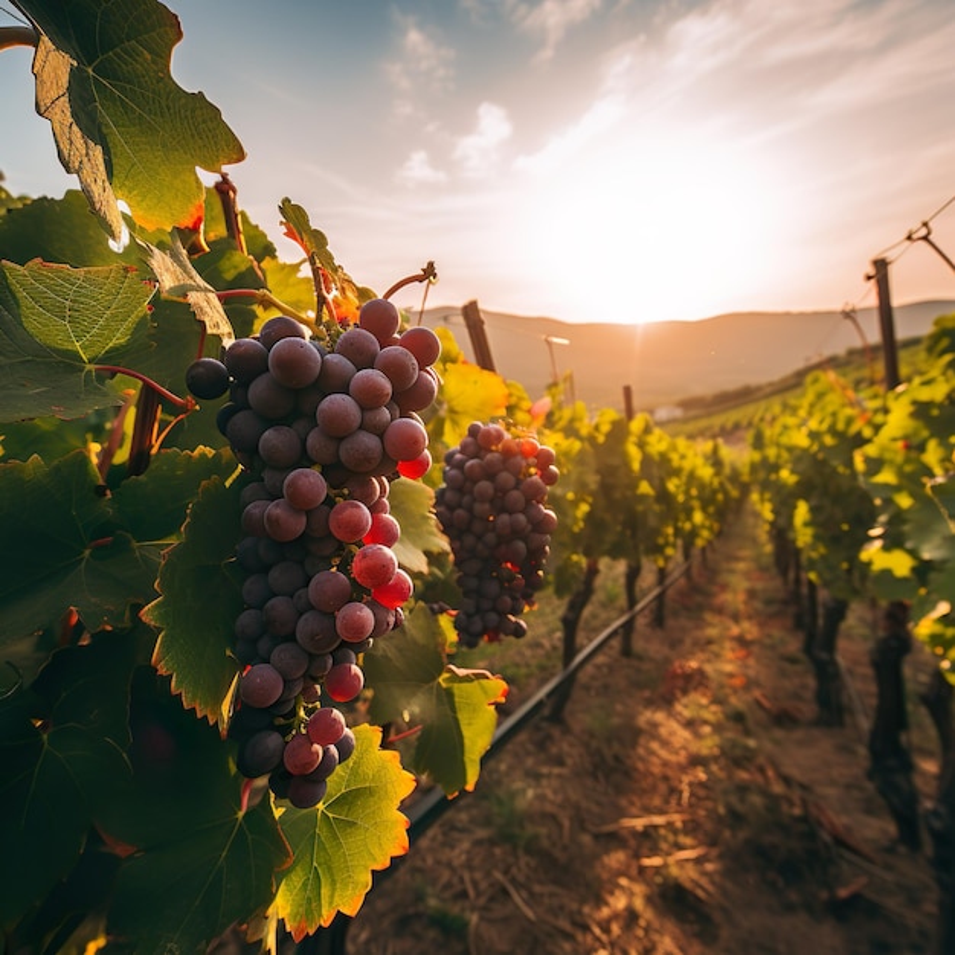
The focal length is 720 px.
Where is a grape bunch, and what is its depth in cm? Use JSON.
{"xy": [315, 524], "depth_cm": 29.3}
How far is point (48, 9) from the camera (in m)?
0.276
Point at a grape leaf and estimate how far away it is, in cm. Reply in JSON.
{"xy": [200, 601], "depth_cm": 30.0}
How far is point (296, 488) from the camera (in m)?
0.279
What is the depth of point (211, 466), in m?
0.325
